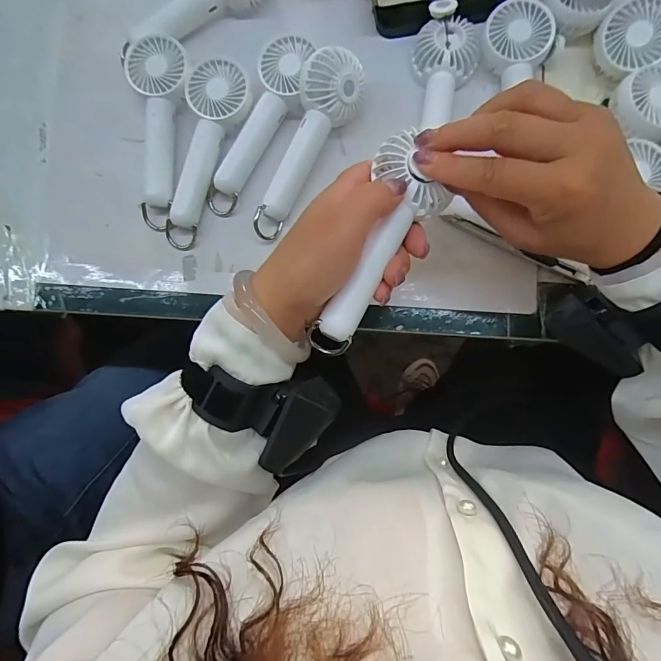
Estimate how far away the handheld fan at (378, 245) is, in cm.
26.7
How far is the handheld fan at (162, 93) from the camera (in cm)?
37.1
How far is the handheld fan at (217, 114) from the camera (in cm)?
36.7
